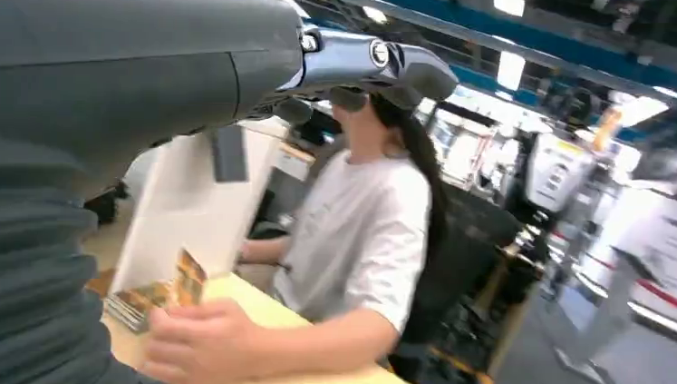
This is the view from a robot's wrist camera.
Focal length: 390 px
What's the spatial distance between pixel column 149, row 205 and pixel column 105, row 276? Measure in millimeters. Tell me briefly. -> Roughly 127 mm in a straight line.
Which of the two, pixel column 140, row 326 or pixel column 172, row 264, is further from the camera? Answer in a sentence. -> It's pixel column 172, row 264.
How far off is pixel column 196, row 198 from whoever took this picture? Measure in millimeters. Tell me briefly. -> 492 mm from the camera.
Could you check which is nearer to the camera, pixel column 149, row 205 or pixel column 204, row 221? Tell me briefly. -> Pixel column 149, row 205.
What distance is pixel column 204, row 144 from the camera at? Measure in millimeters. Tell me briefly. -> 470 mm, roughly.
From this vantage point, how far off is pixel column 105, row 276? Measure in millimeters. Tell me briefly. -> Approximately 485 mm.
